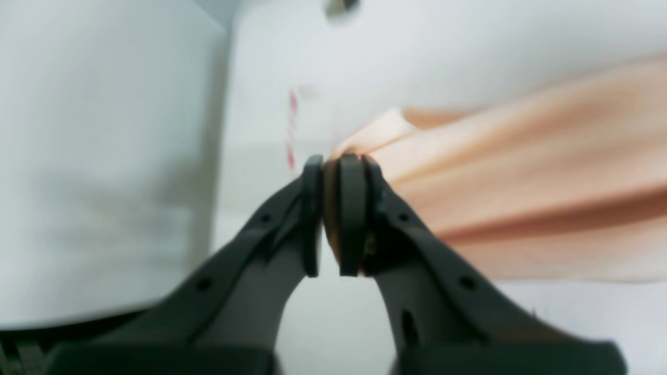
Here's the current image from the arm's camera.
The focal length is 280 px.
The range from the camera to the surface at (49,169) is 42.9 centimetres.
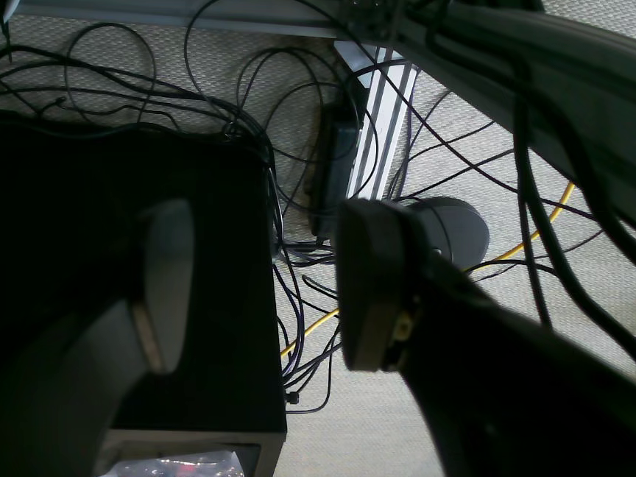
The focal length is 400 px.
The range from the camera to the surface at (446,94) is 68.7 centimetres.
